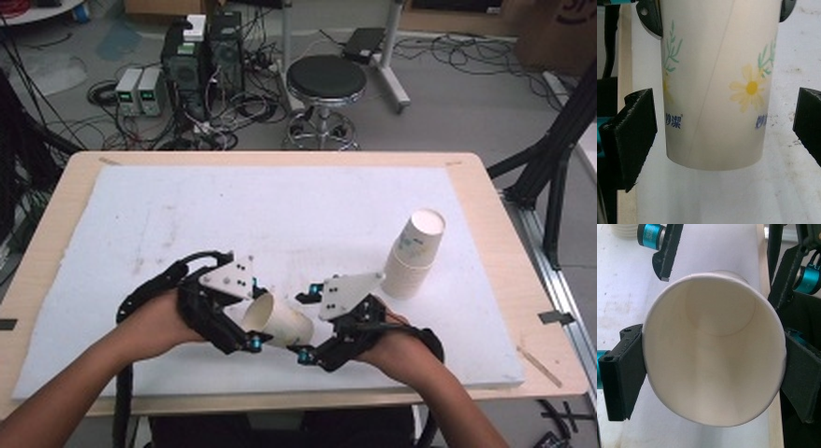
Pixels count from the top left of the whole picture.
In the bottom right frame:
Q: What depth does the camera see the cup @ 712,350 at?
A: Seen from the camera, the cup @ 712,350 lies at a depth of 14.8 cm.
Q: For a two-finger grasp, how wide is the cup @ 712,350?
A: The span of the cup @ 712,350 from edge to edge is 6.5 cm.
